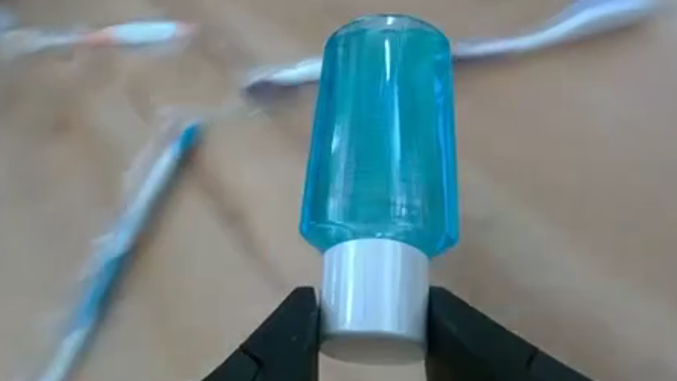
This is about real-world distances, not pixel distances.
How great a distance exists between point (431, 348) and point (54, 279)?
0.744ft

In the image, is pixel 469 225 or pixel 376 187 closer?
pixel 376 187

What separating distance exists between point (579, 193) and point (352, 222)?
11.5cm

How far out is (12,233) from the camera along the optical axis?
0.282m

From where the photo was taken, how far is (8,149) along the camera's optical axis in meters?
0.338

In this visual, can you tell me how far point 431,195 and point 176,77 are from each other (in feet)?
0.829

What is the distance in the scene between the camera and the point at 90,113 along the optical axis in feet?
1.068

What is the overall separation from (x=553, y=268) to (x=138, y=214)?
19.3 cm

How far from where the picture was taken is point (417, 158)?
0.348 ft

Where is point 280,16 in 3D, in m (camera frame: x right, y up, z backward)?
(-0.036, 0.107, -0.310)

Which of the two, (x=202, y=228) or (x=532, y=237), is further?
(x=202, y=228)

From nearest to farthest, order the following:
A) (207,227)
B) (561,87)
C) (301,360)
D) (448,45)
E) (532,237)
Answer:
1. (301,360)
2. (448,45)
3. (532,237)
4. (561,87)
5. (207,227)

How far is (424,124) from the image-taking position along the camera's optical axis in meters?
0.110

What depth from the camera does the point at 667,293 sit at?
15.0 centimetres

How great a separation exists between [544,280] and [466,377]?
3.97 inches

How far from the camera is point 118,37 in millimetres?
370

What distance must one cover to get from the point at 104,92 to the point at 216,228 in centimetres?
16.9

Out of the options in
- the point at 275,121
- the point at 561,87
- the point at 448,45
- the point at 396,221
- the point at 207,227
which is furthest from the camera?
the point at 275,121

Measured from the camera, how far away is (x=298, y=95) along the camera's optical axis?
262 millimetres

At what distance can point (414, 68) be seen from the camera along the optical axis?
11.6 centimetres

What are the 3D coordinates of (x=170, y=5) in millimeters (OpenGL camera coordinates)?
(-125, 137, -370)

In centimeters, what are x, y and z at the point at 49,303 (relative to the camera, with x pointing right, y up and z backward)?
(-14.4, -5.6, -23.9)

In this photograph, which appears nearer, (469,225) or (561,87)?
(469,225)
